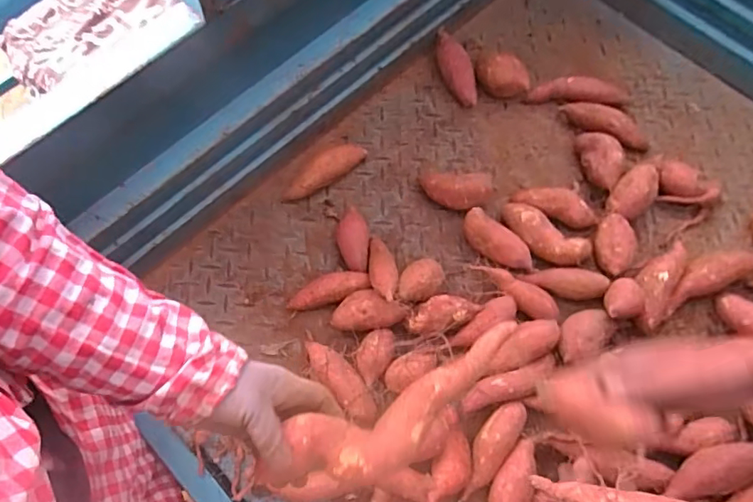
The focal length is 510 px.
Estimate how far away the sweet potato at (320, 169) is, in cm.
76.8
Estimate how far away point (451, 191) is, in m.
0.724
